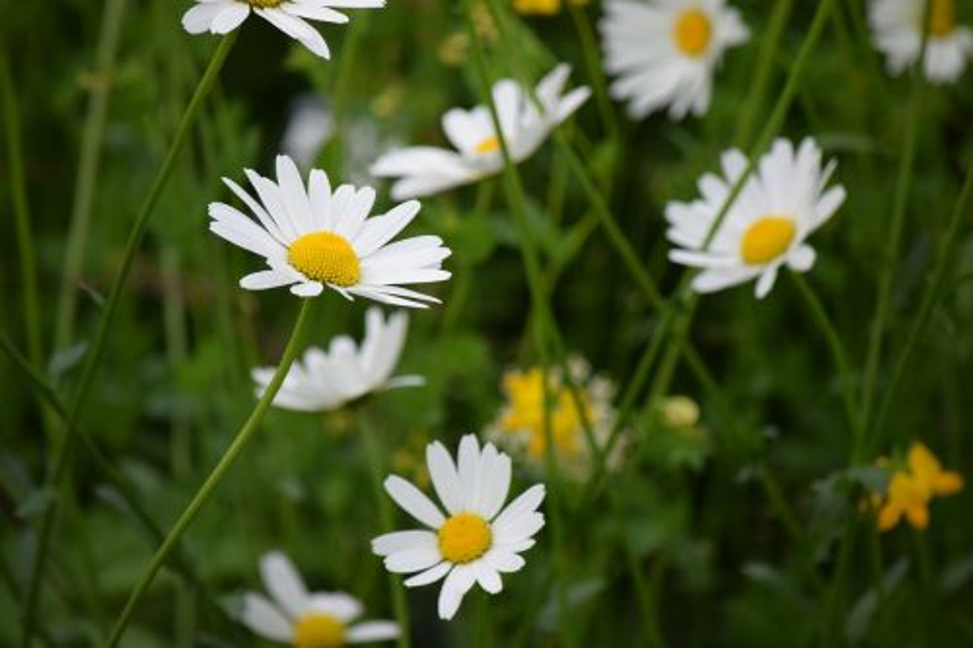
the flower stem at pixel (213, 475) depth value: 40 centimetres
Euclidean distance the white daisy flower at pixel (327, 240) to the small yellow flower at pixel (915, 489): 18 centimetres
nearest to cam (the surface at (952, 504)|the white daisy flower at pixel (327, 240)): the white daisy flower at pixel (327, 240)
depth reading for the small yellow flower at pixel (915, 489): 52 centimetres
